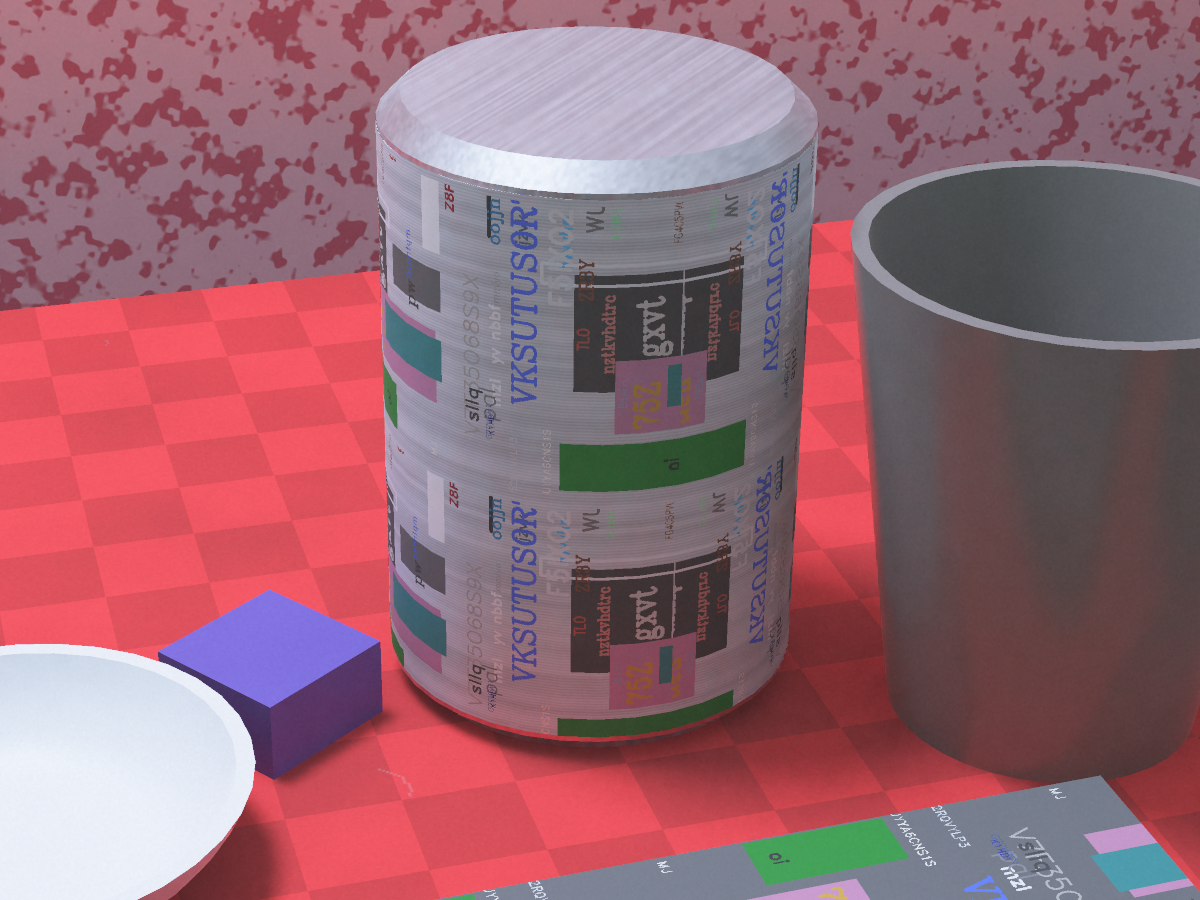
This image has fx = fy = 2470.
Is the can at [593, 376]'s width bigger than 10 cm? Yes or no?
No.
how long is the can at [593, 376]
12.7 cm.
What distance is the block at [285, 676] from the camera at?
42.6 cm.
